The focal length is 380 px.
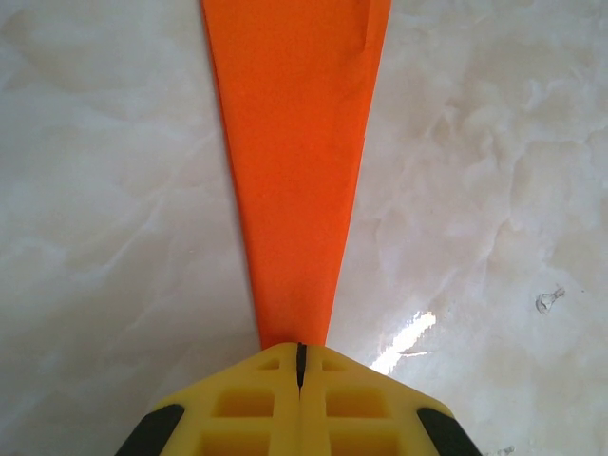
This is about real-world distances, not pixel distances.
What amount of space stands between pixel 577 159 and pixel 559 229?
0.030 meters

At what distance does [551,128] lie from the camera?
0.136 metres

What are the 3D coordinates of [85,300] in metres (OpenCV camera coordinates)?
(-0.048, 0.016, 0.084)

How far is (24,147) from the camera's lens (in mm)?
83

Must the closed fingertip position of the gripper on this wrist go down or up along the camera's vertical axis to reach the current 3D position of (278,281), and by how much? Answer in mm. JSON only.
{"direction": "up", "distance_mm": 21}

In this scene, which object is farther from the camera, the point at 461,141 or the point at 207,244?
the point at 461,141

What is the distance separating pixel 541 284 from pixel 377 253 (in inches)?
2.51

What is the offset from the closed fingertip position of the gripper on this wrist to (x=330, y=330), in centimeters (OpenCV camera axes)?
(0.8, -0.8, 0.7)

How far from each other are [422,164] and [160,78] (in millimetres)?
79

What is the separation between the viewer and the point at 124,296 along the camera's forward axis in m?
0.086

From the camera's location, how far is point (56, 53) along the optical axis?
8.8cm

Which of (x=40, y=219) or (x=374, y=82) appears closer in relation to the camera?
(x=40, y=219)

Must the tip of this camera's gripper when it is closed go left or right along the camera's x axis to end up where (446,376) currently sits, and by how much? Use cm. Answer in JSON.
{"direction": "right", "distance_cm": 4.3}

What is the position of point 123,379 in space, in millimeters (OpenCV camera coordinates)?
(-40, 34, 84)

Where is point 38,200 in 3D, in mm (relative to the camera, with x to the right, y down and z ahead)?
(-58, -7, 83)

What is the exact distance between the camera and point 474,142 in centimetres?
12.4

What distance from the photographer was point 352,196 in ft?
0.350

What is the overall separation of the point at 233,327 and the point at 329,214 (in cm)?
3.9

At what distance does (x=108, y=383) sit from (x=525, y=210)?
0.443 ft

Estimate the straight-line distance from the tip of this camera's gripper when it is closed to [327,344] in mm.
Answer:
10

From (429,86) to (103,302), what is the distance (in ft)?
0.373

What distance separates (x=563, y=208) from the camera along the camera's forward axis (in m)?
0.133

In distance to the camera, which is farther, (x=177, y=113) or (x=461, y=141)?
(x=461, y=141)

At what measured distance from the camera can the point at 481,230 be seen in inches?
4.74

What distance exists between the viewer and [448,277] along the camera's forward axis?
4.50 inches
